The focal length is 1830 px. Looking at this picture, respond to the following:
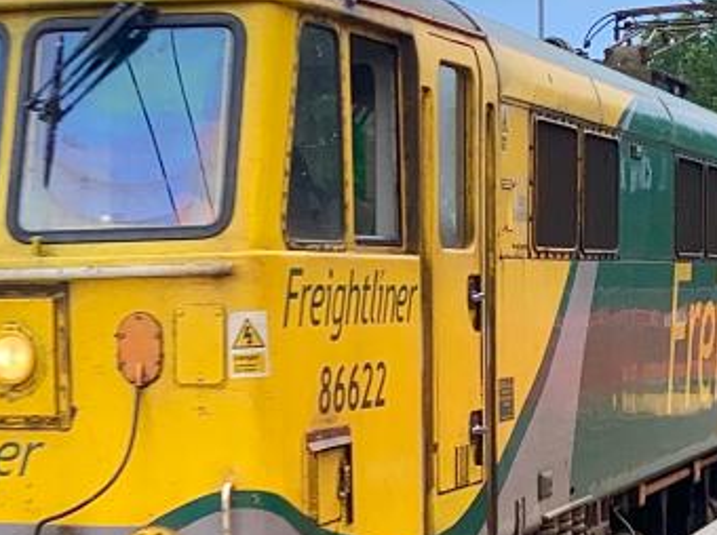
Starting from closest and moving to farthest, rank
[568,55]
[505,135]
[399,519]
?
[399,519] → [505,135] → [568,55]

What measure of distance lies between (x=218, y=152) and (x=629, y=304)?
4.76m

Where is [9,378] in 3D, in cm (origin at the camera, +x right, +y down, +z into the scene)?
(-108, 34, 560)

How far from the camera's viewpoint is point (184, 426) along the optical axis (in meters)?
5.45

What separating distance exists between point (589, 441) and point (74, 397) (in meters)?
4.16

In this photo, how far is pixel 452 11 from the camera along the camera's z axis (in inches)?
294

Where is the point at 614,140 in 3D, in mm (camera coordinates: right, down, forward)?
(1332, -663, 9686)

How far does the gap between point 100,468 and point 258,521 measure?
52cm

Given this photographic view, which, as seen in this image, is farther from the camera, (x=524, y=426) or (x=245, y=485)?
(x=524, y=426)

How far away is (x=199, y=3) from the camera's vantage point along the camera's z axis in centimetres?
576

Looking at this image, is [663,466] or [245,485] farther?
[663,466]

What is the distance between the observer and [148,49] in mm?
5790

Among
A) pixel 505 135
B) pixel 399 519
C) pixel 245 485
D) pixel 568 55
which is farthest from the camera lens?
pixel 568 55

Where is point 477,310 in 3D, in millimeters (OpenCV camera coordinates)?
(469, 172, 7268)

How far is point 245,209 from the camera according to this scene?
5.58 metres

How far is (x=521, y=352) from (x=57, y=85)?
288 cm

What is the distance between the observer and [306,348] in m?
5.70

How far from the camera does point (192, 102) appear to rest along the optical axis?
5.73 meters

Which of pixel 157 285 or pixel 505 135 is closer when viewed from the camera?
pixel 157 285

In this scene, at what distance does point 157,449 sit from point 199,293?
1.61 ft

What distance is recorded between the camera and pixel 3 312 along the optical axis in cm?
562

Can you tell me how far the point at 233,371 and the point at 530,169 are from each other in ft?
9.79

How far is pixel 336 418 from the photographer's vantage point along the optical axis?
234 inches
